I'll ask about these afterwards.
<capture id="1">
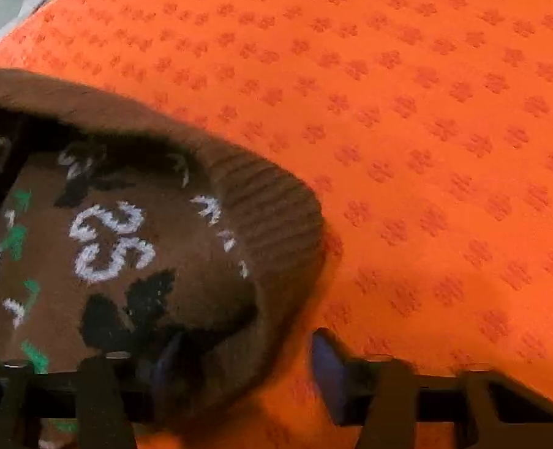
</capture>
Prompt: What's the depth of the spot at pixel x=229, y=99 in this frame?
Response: The picture puts the spot at pixel x=229, y=99 at a depth of 24.2 cm.

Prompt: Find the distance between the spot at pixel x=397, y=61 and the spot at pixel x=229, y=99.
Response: distance from the spot at pixel x=397, y=61 to the spot at pixel x=229, y=99 is roughly 9.1 cm

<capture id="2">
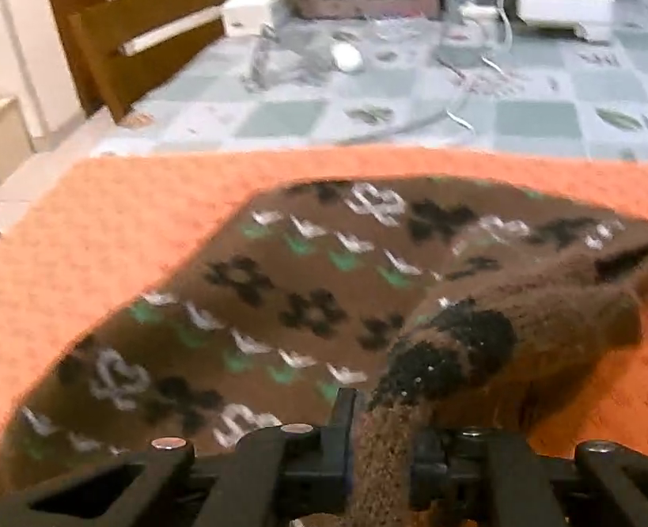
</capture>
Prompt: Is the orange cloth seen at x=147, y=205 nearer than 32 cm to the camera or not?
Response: no

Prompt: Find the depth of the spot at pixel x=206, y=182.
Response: The spot at pixel x=206, y=182 has a depth from the camera of 58.7 cm.

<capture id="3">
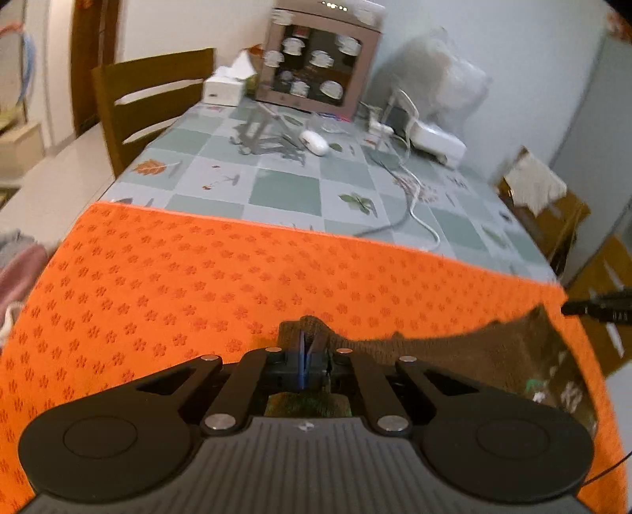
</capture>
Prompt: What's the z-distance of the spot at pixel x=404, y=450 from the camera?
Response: From where the picture was taken, the spot at pixel x=404, y=450 is about 5.0 cm away.

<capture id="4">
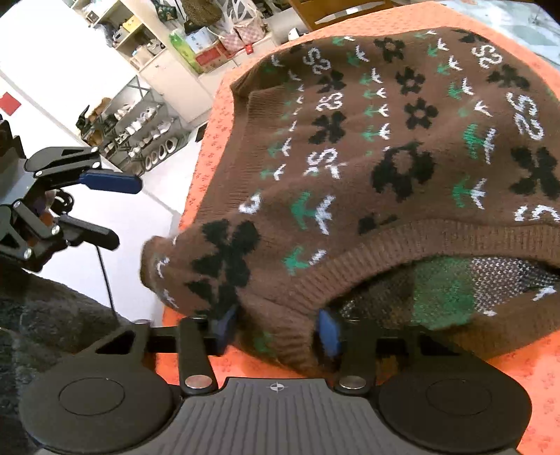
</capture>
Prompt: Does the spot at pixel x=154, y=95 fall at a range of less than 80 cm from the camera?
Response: no

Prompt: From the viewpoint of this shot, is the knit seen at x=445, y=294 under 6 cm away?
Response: no

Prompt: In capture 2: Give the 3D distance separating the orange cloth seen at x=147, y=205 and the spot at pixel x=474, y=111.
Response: The distance separating the orange cloth seen at x=147, y=205 and the spot at pixel x=474, y=111 is roughly 37.0 cm.

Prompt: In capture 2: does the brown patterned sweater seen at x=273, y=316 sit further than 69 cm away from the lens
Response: no

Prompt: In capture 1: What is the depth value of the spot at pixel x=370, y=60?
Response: In camera coordinates, the spot at pixel x=370, y=60 has a depth of 21.6 cm.

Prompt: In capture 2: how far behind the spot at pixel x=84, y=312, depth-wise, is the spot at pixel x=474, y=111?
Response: The additional distance from the camera to the spot at pixel x=474, y=111, beyond the spot at pixel x=84, y=312, is 18.5 cm.

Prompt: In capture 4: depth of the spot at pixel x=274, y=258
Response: The spot at pixel x=274, y=258 lies at roughly 17.3 cm from the camera.

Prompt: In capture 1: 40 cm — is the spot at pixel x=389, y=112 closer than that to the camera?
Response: yes

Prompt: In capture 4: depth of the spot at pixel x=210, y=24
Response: The depth of the spot at pixel x=210, y=24 is 161.3 cm.

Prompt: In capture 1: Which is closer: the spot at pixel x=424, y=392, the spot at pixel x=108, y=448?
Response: Between the spot at pixel x=424, y=392 and the spot at pixel x=108, y=448, the lens is nearest to the spot at pixel x=108, y=448.

